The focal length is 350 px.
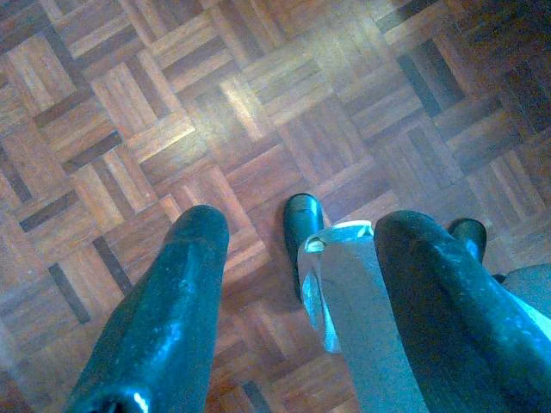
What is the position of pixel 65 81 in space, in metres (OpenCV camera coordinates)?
(-0.403, -0.239, 0.663)

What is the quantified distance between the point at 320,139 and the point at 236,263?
28.4 cm

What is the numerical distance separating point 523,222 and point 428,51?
373 millimetres

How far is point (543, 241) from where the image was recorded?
655 millimetres

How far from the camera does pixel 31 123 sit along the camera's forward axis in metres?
0.668

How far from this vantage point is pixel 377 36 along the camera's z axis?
2.126 ft

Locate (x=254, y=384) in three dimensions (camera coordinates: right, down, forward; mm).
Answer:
(-41, 346, 672)

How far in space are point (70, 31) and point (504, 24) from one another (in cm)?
82.2

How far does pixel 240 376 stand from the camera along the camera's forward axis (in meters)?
0.671

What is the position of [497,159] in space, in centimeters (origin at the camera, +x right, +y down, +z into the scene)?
(42.1, -8.8, 65.2)

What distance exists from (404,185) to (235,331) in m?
0.426

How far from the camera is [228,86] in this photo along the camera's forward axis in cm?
65.5

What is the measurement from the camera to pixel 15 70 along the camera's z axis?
2.185 feet

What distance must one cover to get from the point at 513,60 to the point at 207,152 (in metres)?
0.604

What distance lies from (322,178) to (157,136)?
0.322 meters

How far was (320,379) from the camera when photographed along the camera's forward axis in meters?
0.670

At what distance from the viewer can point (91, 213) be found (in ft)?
2.194

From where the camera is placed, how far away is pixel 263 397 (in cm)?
67.2
